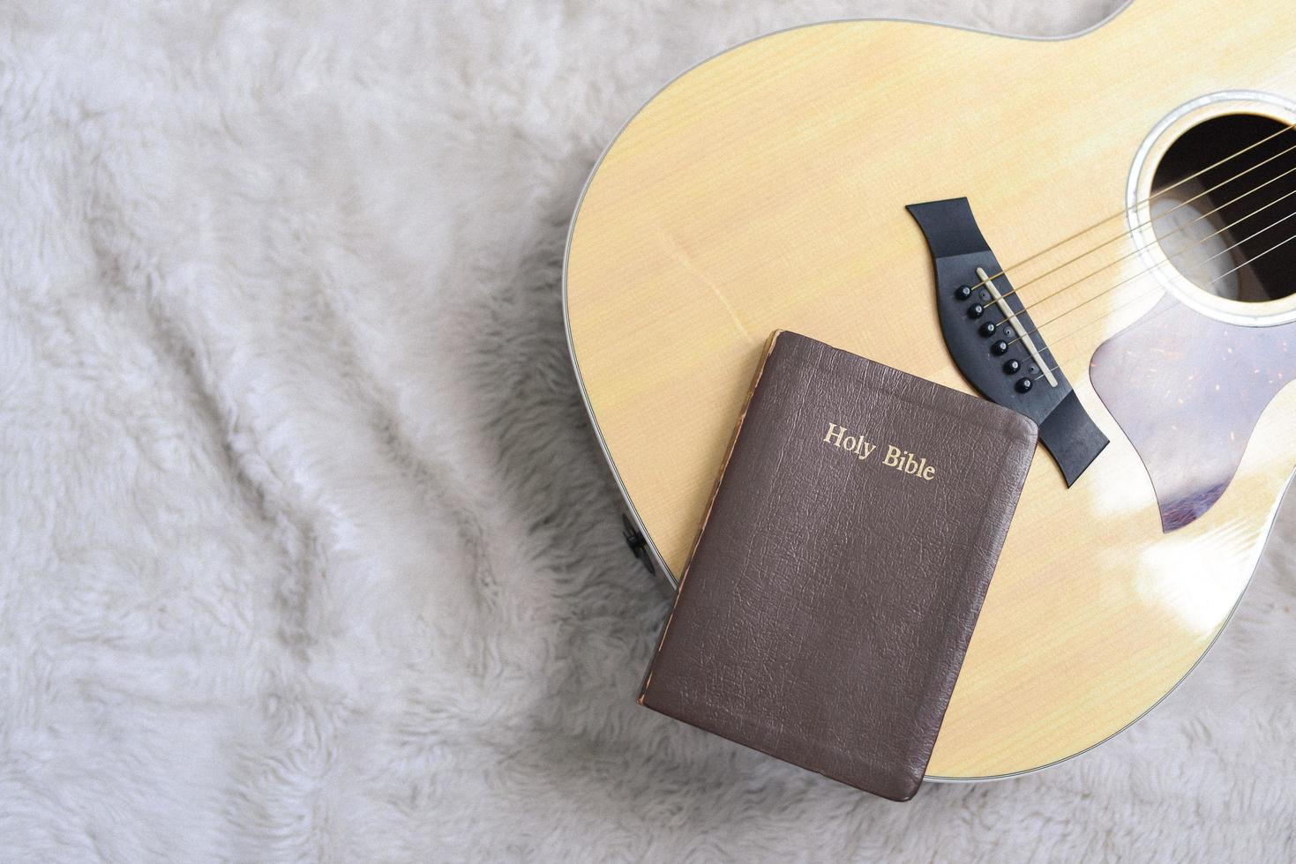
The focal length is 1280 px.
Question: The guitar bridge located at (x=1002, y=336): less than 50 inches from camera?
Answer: Yep

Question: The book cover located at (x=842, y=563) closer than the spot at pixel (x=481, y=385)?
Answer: Yep

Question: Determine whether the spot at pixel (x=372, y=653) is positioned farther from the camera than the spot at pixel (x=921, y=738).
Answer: Yep

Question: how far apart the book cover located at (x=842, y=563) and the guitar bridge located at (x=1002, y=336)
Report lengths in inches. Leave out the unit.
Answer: 6.0

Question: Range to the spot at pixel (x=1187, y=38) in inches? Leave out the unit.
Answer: 28.7

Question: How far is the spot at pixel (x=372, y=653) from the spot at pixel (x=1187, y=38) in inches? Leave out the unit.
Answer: 23.4

